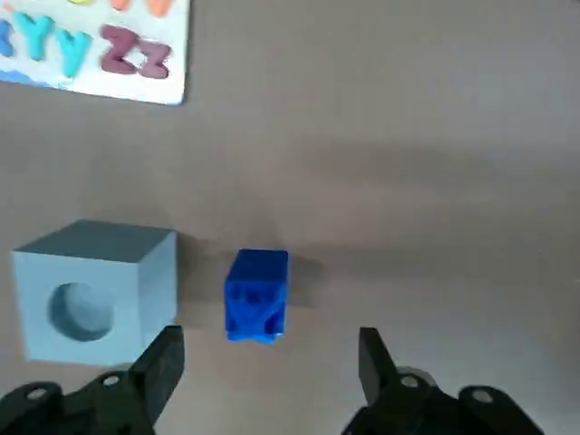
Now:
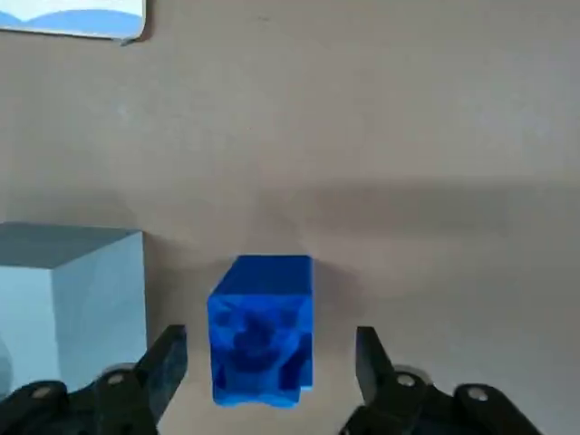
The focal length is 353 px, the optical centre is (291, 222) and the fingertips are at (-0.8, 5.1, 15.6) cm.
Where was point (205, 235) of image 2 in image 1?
[218, 234]
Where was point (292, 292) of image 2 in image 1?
[274, 278]
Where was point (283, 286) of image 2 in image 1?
[269, 275]
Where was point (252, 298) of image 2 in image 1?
[251, 282]
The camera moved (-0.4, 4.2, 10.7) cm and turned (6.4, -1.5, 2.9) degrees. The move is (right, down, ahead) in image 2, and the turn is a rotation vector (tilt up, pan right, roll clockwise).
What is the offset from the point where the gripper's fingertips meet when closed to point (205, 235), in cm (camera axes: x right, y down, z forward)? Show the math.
Same point in image 1: (218, 234)
Lens distortion: small
With the camera's turn undone = (218, 234) rotated by (-6.4, 1.5, -2.9) degrees = (229, 277)
Shift in y = 277 - 235 = 42 px
Pixels from centre = 277 - 222 = 55 px
Depth = (focal length * move down - pixels from centre * move ahead) / shift = (353 * 4.2 - 55 * 10.7) / 42 = (1482.6 - 588.5) / 42 = 894.1 / 42 = 21.3 cm
Right of the camera = (x - centre x) * depth / focal length = (205 - 291) * 21.3 / 353 = -5.2 cm
Down from the camera = (y - centre y) * depth / focal length = (235 - 222) * 21.3 / 353 = 0.8 cm
Offset = (right, down, depth) - fingertips = (-5.2, 0.8, 21.3) - (-0.8, 5.1, 15.6) = (-4.4, -4.3, 5.7) cm
Would closing now pinch that exact spot? no
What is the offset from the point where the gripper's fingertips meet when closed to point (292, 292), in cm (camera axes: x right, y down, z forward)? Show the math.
Same point in image 1: (274, 278)
Lens distortion: small
With the camera's turn undone = (274, 278) rotated by (-6.4, 1.5, -2.9) degrees = (287, 320)
Shift in y = 320 - 292 = 28 px
Pixels from centre = 320 - 222 = 98 px
Depth = (focal length * move down - pixels from centre * move ahead) / shift = (353 * 4.2 - 98 * 10.7) / 28 = (1482.6 - 1048.6) / 28 = 434 / 28 = 15.5 cm
Right of the camera = (x - centre x) * depth / focal length = (292 - 291) * 15.5 / 353 = 0.0 cm
Down from the camera = (y - centre y) * depth / focal length = (292 - 222) * 15.5 / 353 = 3.1 cm
Offset = (right, down, depth) - fingertips = (0.0, 3.1, 15.5) - (-0.8, 5.1, 15.6) = (0.8, -2.0, -0.1) cm
Would closing now pinch that exact spot? no
